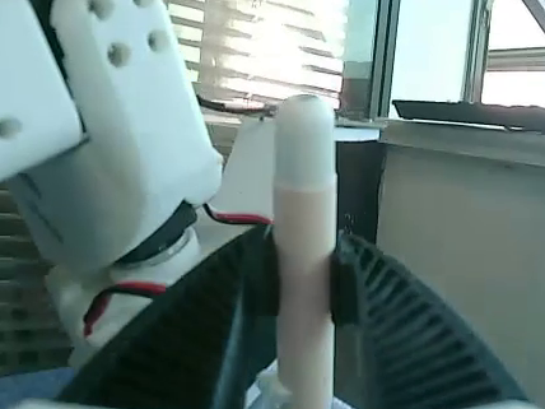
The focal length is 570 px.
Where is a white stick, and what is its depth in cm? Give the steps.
Position in the image: (304, 201)
Edges: (279, 259), (329, 259)
Size in the image = 329 - 279 = 50 px
Real size ≈ 1.0 cm
Distance = focal length * real size / size in the image = 570 * 1.0 / 50 = 11.4 cm
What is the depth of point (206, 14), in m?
0.64
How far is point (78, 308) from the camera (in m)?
0.15
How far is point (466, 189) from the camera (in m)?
0.60
